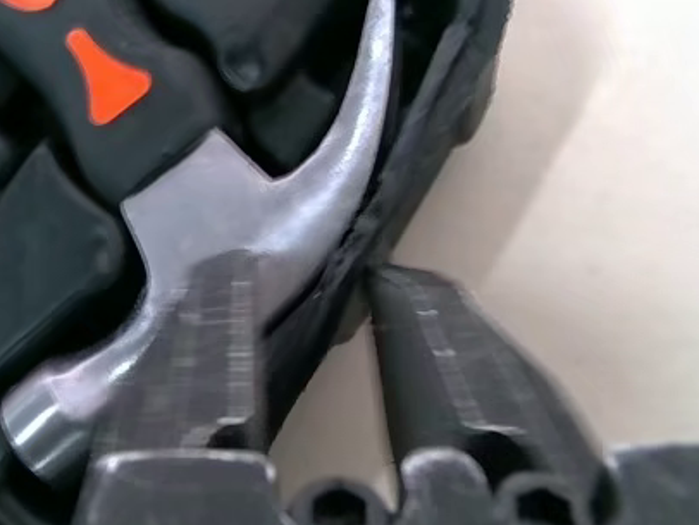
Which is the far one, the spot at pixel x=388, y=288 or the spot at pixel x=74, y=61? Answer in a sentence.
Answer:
The more distant is the spot at pixel x=74, y=61.
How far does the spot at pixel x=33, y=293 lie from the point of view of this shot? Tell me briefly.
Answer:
11.6 centimeters, roughly.
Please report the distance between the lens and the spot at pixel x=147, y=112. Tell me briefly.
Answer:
Somewhere near 11.0 centimeters.
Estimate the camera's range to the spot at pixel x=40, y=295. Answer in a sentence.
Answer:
The camera is 11.4 centimeters from the spot at pixel x=40, y=295.
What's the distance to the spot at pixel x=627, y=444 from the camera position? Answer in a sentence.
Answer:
It's 11.6 centimeters away.
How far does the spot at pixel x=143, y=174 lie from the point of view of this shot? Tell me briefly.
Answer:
10.3 centimeters, roughly.
